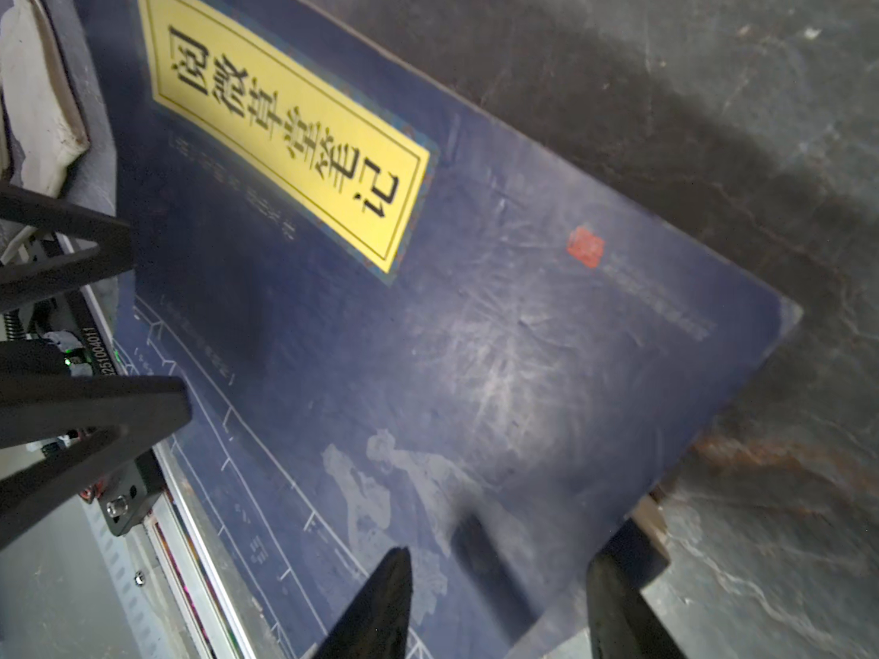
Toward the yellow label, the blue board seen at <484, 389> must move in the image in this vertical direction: up.
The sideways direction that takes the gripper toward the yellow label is left.
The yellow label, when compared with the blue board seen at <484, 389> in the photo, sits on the left.
